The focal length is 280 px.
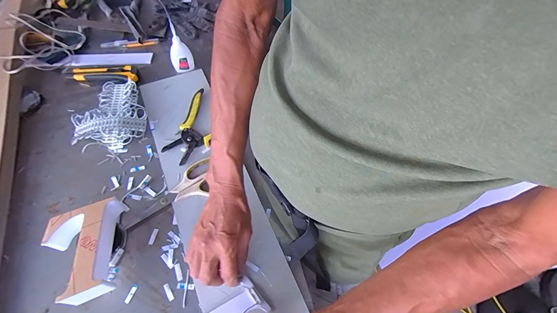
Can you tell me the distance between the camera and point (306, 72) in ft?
0.857

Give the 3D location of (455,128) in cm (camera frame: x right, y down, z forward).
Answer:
(12.2, -2.0, 19.1)

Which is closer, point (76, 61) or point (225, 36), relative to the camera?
point (225, 36)

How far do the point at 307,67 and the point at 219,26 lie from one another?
0.570 ft

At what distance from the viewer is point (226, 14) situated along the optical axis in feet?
1.188

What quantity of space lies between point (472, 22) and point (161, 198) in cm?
46.9

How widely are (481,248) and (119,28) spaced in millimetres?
829

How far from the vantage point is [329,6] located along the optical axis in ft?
0.709

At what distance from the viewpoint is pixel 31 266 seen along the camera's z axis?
423mm

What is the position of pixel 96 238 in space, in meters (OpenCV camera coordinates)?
(-0.253, 0.115, 0.388)

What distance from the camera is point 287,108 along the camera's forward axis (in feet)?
0.889

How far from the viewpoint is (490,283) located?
265mm

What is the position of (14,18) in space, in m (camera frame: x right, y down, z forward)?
(-0.573, -0.300, 0.604)

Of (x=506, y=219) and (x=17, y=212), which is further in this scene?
(x=17, y=212)

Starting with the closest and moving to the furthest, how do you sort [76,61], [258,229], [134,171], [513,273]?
[513,273] → [258,229] → [134,171] → [76,61]

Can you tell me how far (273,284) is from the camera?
42.0cm

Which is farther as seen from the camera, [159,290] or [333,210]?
[159,290]

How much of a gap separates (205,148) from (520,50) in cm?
47.1

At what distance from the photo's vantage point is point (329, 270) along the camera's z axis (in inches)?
17.63

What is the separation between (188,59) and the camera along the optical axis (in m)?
0.611

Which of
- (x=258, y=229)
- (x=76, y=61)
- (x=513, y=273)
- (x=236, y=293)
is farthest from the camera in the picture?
(x=76, y=61)

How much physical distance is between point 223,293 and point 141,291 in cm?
11.9

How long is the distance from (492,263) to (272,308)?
0.917 feet
